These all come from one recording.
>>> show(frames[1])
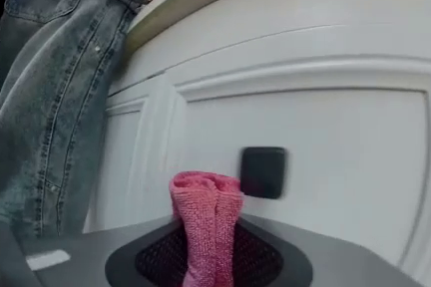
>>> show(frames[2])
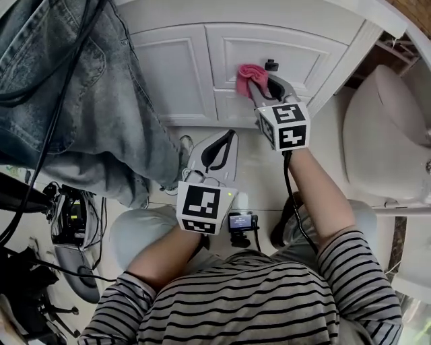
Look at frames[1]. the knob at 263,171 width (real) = 2.8 cm.
